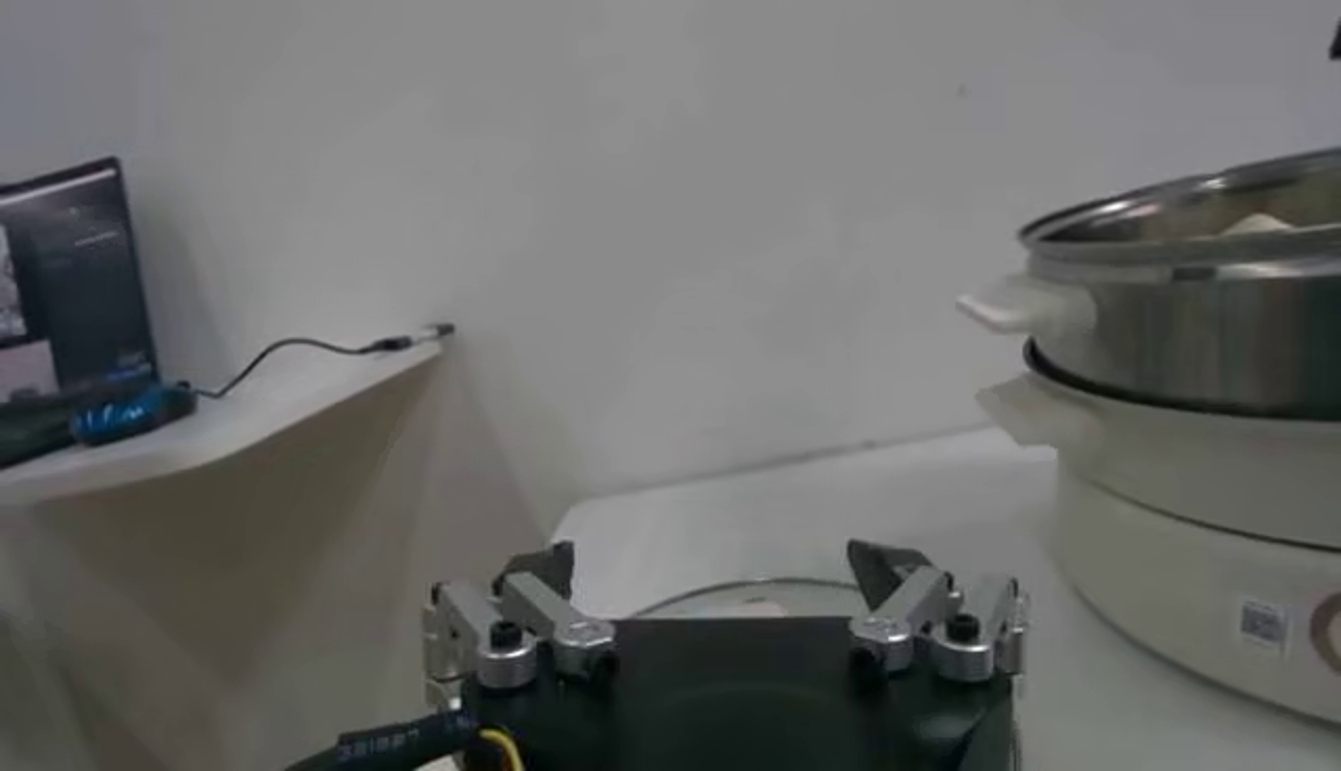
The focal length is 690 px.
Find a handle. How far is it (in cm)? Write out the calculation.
Pixel: (1031, 306)
Edges: (958, 304), (1094, 304)
Size in pixels = 1094 - 958 = 136 px
Physical size ≈ 6.9 cm
Depth = focal length * physical size / size in pixels = 690 * 6.9 / 136 = 35.0 cm
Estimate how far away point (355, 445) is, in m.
0.798
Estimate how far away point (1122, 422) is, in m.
0.321
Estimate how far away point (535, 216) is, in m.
0.705
